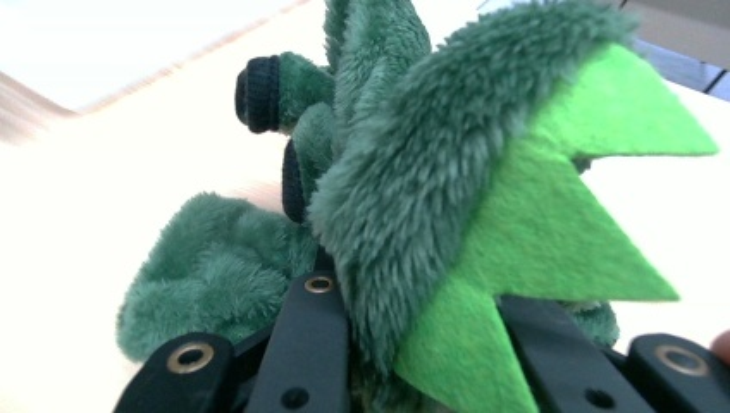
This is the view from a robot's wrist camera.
Between the spot at pixel (33, 293) and the light-green felt crest at (551, 214), the greater distance from the camera belongs to the spot at pixel (33, 293).
The range from the camera to the spot at pixel (59, 279) is 0.158 m.
From the camera, the spot at pixel (450, 19) is more distant than the spot at pixel (494, 33) by 0.291 m.
The actual distance between the light-green felt crest at (551, 214) and the spot at pixel (450, 19) is close to 0.350 m.
From the lens, the spot at pixel (49, 295) is about 0.153 m away.
From where the picture was taken, the spot at pixel (472, 295) is about 0.061 m away.
The distance from the camera to the spot at pixel (54, 303) is 0.151 m.
